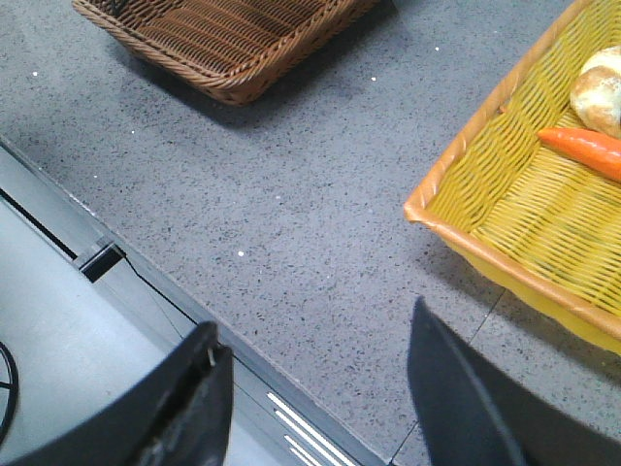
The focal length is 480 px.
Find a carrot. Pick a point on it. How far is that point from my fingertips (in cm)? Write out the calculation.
Where the fingertips would meet: pixel (319, 352), depth: about 11.7 cm
Carrot: pixel (596, 149), depth: about 38.4 cm
Ahead = object depth - fingertip depth = 38.4 - 11.7 = 26.7 cm
Right of the fingertips: about 22.7 cm
Down from the fingertips: about -8.9 cm
Total distance = sqrt(ahead^2 + right^2 + down^2) = sqrt(26.7^2 + 22.7^2 + (-8.9)^2) = 36.2 cm
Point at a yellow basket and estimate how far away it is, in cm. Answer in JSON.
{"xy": [531, 217], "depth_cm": 37.3}
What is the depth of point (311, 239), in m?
0.387
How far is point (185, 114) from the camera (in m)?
0.478
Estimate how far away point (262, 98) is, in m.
0.485
